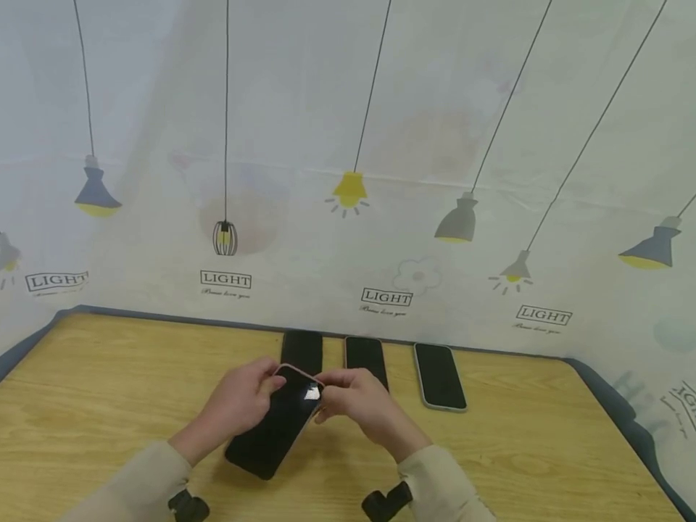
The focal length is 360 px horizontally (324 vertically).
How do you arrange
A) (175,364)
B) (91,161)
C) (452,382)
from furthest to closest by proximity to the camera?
(452,382)
(175,364)
(91,161)

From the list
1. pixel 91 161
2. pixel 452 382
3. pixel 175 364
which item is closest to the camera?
pixel 91 161

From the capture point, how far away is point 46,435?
0.459 meters

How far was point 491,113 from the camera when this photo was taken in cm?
52.3

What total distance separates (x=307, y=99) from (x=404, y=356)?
0.510 m

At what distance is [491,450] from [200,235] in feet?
1.913

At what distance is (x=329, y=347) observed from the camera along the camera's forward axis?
69.2cm

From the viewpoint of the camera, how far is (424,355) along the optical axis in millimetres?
703

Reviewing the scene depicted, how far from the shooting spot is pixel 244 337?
2.194 feet

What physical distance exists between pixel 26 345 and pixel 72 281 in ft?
0.451

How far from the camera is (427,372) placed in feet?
2.187

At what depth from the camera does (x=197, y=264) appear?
0.611 m

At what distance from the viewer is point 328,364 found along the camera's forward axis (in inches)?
26.07

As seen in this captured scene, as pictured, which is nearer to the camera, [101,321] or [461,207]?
[461,207]

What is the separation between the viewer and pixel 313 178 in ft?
1.797

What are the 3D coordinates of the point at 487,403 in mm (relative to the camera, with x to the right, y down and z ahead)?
(230, 265, 634)

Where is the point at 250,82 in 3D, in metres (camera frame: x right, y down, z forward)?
(-0.129, -0.263, 0.472)

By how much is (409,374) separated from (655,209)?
18.32 inches

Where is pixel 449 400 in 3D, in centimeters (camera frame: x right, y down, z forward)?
(16.6, 25.7, 62.1)

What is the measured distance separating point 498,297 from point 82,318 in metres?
0.793

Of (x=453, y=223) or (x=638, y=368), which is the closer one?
(x=453, y=223)

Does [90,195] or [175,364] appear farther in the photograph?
[175,364]

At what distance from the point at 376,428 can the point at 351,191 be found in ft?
1.186
